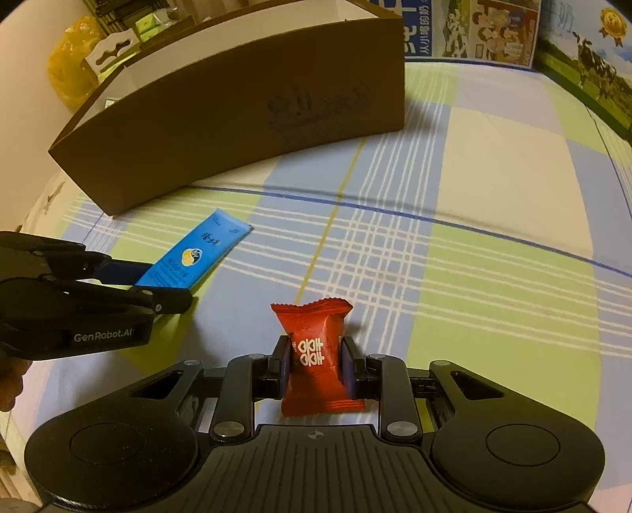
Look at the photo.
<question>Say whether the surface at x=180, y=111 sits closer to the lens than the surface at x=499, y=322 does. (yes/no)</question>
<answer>no</answer>
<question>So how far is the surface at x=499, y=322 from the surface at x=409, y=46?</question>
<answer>About 37.8 centimetres, straight-line.</answer>
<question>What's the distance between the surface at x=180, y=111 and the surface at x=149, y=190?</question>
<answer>Roughly 10.1 centimetres in a straight line.</answer>
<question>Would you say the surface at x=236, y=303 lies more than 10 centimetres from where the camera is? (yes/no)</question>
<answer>yes</answer>
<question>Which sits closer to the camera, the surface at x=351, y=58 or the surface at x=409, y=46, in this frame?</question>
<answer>The closer one is the surface at x=351, y=58.</answer>
